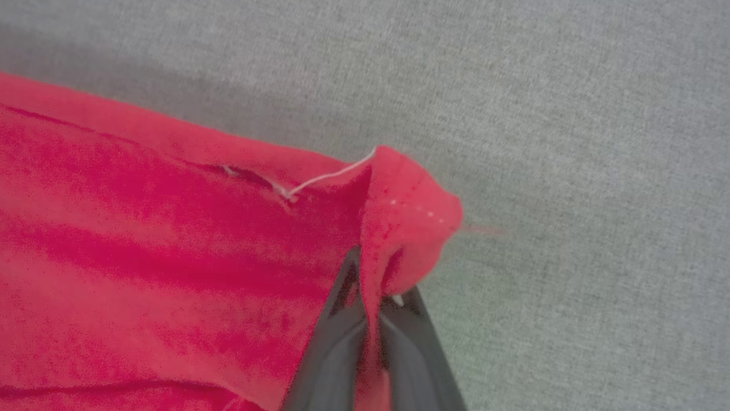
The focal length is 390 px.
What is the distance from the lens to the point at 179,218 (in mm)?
139

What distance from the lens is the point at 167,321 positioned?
0.14 metres

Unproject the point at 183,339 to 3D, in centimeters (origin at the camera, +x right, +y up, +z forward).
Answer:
(-6.3, -4.7, 13.7)

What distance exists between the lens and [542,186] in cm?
16.1

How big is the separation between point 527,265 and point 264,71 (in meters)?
0.13

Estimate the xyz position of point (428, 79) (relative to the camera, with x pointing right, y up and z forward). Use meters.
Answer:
(0.026, 0.052, 0.160)

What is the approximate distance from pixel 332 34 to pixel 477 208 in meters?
0.09

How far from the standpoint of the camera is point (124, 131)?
0.14 m

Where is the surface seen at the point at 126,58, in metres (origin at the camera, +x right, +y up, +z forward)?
(-0.094, 0.058, 0.149)

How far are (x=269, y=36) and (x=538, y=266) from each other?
144 mm

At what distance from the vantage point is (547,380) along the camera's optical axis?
0.517ft

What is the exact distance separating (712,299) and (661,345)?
1.28 inches

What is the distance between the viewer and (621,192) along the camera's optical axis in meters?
0.17

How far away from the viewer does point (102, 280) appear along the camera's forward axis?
0.14 meters

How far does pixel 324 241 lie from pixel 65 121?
0.10 metres

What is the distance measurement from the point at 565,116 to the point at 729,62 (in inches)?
3.86

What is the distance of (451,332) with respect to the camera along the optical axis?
0.506 ft

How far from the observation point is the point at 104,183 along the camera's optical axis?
13.8 cm
